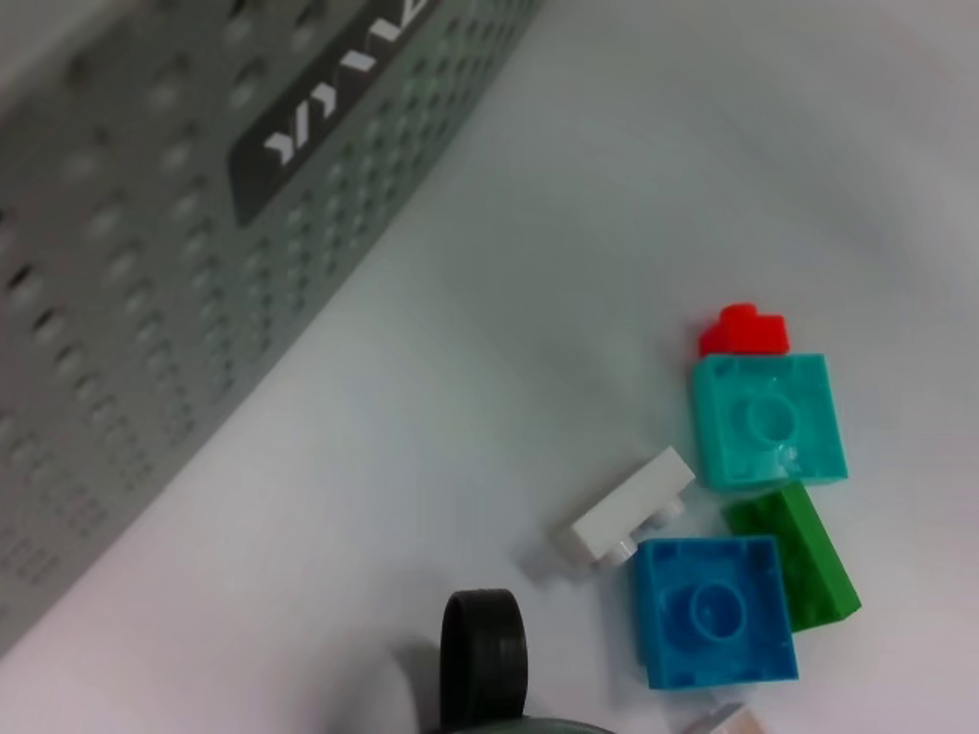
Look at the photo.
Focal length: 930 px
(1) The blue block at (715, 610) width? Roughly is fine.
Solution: 34 mm
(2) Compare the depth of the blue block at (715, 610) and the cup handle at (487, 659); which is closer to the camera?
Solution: The cup handle
